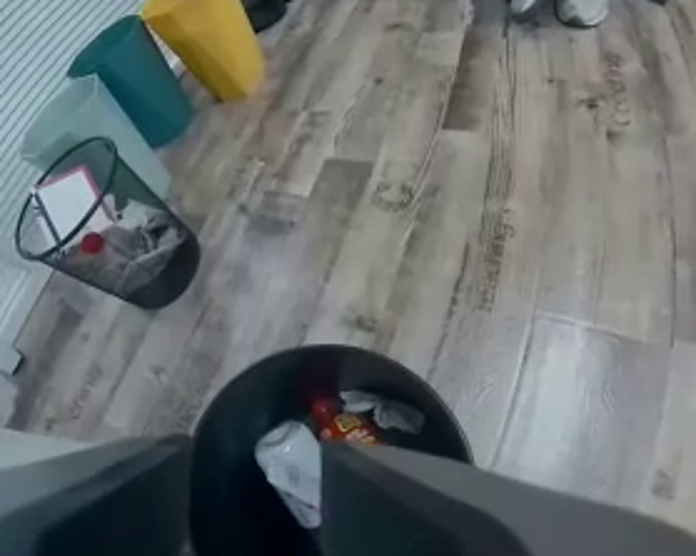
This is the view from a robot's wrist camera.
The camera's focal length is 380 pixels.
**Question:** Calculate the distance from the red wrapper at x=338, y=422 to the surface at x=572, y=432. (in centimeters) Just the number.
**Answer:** 28.3

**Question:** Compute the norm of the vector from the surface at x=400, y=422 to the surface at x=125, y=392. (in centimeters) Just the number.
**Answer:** 46.6

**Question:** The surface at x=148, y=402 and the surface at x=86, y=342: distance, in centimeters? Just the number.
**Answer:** 22.1

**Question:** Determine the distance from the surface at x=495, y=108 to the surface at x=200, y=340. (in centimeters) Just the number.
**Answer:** 65.1

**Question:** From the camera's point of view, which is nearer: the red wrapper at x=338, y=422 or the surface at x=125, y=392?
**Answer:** red wrapper at x=338, y=422

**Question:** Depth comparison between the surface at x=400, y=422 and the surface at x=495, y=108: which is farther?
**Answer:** surface at x=495, y=108

